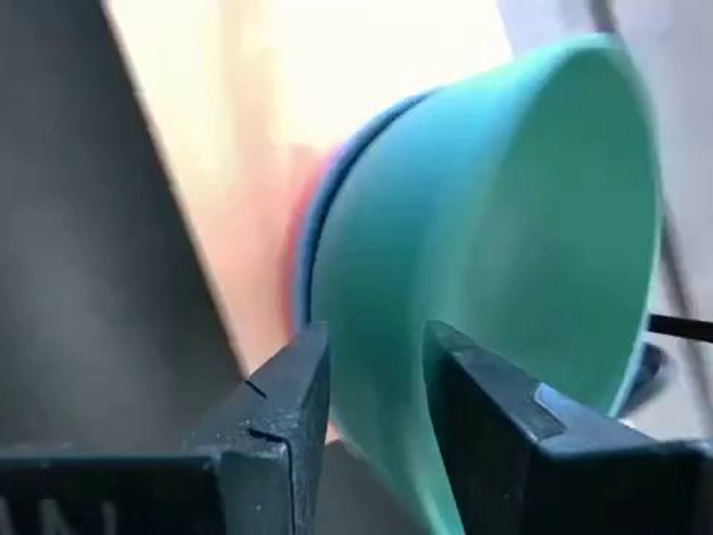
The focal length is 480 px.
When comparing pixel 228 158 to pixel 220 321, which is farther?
pixel 220 321

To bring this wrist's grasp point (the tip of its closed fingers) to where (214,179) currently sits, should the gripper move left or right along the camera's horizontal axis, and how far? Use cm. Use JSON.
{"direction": "left", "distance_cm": 7.7}

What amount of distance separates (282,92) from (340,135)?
0.04 m

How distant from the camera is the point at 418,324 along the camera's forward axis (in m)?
0.11

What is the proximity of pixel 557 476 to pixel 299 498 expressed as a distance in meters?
0.03

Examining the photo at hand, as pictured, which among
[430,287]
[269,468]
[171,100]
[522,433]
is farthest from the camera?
[171,100]

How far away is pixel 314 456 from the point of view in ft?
0.26

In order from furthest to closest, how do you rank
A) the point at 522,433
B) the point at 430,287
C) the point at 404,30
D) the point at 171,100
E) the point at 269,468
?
the point at 404,30
the point at 171,100
the point at 430,287
the point at 522,433
the point at 269,468

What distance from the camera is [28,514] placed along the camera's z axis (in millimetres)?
34

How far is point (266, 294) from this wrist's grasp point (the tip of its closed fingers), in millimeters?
143

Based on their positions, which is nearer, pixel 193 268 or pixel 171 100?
pixel 171 100

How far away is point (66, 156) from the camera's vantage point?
25.1cm

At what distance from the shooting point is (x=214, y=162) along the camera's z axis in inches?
9.23

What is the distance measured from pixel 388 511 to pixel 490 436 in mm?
266

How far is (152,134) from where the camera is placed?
265 millimetres

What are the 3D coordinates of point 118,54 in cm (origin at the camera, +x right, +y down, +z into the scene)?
(-13.1, -11.7, 25.9)

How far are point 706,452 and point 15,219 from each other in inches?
11.52

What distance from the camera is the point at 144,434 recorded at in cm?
26.4

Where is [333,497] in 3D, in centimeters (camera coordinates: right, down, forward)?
(-1.4, 14.1, 29.6)

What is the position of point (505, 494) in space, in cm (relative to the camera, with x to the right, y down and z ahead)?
(2.2, 3.3, 7.0)

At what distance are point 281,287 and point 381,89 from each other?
11.9 cm

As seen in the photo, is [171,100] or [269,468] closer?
[269,468]

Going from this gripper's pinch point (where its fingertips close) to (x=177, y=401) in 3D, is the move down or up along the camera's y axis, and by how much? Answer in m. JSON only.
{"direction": "down", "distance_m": 0.057}

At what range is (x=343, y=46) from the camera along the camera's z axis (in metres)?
0.26

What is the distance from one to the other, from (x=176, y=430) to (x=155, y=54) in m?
0.20

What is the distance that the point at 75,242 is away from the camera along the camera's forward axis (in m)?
0.25

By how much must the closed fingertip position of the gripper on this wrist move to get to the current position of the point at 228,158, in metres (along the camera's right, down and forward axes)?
(-0.071, -0.073, 0.127)
